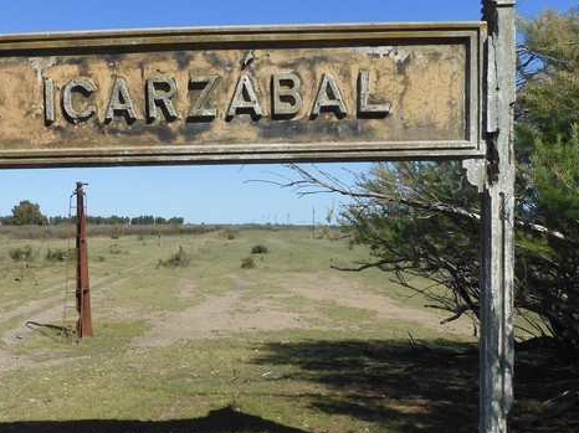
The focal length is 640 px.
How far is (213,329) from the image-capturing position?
16.7 meters

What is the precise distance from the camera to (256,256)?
48.1m

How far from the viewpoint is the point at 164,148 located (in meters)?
5.17

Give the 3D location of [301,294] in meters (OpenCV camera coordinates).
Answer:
(0.45, 3.14, 25.48)

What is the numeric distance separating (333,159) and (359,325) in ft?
41.8

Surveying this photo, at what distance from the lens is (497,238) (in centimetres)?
521

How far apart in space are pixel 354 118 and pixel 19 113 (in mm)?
2785

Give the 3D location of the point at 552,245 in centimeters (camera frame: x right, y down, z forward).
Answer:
(259, 30, 665)

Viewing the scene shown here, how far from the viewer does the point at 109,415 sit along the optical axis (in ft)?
25.4

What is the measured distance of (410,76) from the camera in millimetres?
5382

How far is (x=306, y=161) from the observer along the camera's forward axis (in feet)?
17.5

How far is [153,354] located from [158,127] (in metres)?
8.44

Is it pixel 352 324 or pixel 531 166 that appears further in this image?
pixel 352 324

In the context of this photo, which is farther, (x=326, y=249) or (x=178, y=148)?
(x=326, y=249)

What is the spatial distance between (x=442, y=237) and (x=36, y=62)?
6.06m

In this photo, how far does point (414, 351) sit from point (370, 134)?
7.72 metres

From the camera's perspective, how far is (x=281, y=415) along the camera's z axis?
7.58 meters

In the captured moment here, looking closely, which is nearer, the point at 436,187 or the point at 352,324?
the point at 436,187

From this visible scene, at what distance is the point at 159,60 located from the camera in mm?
5308

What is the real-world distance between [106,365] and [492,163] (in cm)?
859

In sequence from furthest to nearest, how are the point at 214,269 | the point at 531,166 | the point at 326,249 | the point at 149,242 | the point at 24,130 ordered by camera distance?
the point at 149,242
the point at 326,249
the point at 214,269
the point at 531,166
the point at 24,130

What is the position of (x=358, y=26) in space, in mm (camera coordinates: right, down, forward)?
(537, -1516, 5321)

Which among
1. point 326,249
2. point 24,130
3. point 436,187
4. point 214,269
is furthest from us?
point 326,249
